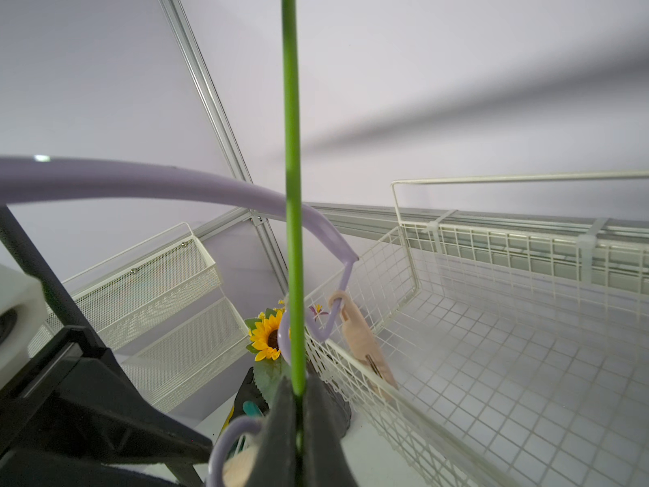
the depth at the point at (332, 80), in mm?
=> 314 millimeters from the camera.
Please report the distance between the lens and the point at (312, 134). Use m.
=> 0.392 meters or so.
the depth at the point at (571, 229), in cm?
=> That's 19.7 centimeters.
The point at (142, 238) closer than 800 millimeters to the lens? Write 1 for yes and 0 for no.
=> 1
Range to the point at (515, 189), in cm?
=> Looks like 22.9 centimeters.
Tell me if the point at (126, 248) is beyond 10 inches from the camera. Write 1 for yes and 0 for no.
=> 1
